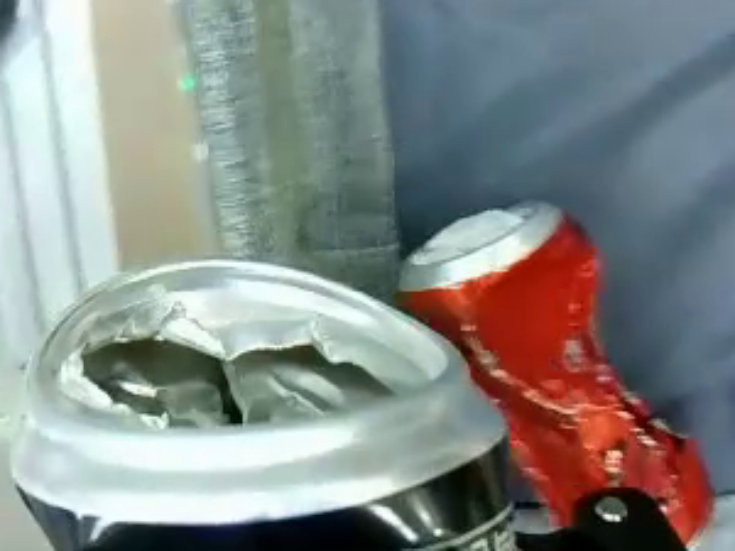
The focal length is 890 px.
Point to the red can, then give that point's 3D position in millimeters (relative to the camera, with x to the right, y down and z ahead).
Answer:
[554,373], at (56, 29, 260)

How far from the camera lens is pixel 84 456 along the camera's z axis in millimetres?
99

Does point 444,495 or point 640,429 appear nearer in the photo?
point 444,495

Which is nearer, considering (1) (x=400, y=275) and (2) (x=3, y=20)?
(1) (x=400, y=275)

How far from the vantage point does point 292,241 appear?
0.811 feet

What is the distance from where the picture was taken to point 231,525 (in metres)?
0.094

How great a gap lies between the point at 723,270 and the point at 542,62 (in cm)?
9.1

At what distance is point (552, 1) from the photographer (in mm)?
258

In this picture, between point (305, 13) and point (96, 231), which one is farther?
point (96, 231)

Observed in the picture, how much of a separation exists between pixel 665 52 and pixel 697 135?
28mm

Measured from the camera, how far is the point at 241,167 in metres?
0.218

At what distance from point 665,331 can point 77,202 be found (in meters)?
0.321

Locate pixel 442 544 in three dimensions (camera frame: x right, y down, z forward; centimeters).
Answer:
(0.9, 3.0, 9.7)

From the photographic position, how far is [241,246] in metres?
0.221

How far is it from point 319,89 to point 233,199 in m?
0.068

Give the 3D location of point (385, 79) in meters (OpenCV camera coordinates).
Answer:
(0.007, -0.061, 0.273)

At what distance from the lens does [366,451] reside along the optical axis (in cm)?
9.9

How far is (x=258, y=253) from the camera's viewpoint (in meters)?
0.224
